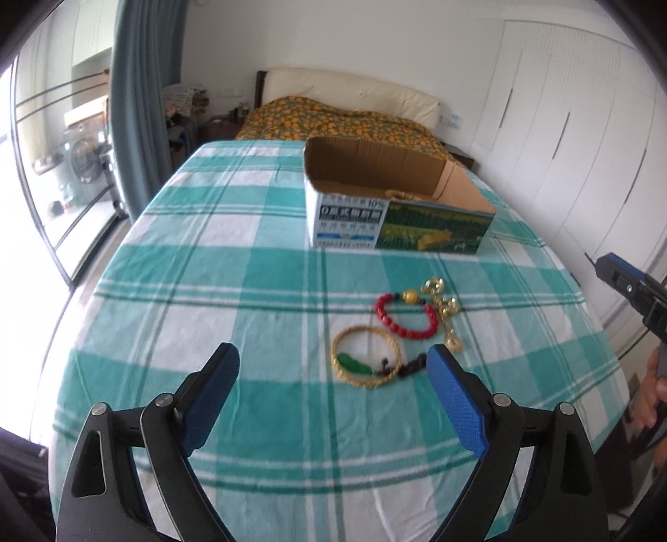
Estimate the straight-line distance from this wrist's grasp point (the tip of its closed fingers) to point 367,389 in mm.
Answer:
105

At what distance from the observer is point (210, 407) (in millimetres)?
79

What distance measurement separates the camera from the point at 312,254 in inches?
12.69

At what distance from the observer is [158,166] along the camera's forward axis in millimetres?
1374

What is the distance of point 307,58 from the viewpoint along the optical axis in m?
1.664

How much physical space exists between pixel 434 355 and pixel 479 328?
0.219 metres

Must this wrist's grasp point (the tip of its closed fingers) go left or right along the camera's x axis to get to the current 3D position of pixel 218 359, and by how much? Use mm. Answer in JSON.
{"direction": "left", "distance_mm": 46}

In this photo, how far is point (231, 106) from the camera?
6.236 feet

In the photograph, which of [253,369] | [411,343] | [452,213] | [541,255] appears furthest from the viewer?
[541,255]

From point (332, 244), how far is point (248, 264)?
110mm

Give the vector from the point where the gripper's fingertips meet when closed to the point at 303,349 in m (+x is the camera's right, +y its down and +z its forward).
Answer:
(-0.025, 0.032, 0.097)

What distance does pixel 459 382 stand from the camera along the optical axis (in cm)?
8.0

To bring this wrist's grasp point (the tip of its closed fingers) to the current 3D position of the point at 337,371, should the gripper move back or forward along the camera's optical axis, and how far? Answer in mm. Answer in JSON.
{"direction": "forward", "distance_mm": 86}

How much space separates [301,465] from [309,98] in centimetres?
230.7

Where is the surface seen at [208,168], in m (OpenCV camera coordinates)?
(-0.265, -0.232, 0.475)

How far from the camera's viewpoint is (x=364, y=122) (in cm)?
184.3

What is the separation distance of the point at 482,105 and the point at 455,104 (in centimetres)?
38.0

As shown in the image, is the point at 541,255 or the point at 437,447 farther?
the point at 541,255

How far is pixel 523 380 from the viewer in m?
0.223

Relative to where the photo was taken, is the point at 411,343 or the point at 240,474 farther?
the point at 411,343

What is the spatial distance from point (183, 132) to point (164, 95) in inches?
17.58

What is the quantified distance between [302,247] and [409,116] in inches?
92.78

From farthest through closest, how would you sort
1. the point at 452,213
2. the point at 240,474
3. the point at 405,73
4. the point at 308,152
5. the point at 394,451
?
the point at 405,73
the point at 308,152
the point at 452,213
the point at 394,451
the point at 240,474

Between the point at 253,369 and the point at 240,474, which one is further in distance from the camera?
the point at 253,369

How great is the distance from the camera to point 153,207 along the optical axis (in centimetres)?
35.1

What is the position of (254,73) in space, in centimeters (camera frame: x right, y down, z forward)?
(-68.8, -181.6, 170.5)

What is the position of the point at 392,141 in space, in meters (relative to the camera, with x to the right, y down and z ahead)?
(0.487, -1.079, 1.827)
